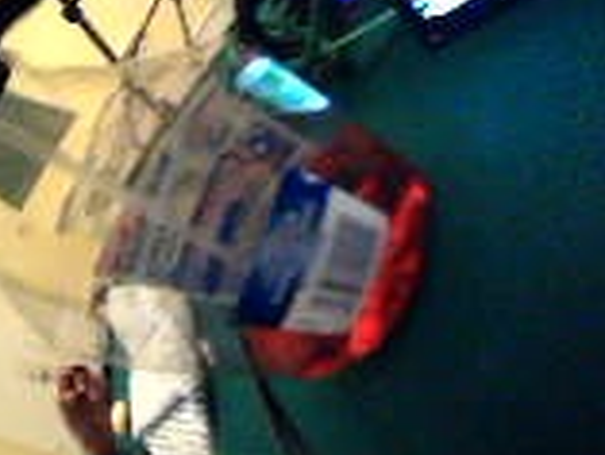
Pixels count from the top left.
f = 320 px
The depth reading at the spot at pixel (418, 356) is five inches.
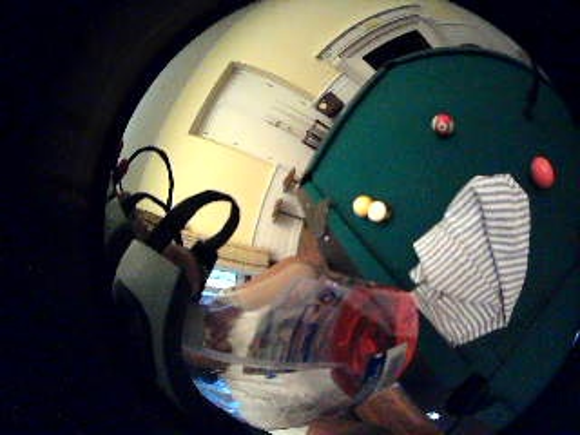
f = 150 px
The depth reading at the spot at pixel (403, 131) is sixteen inches.
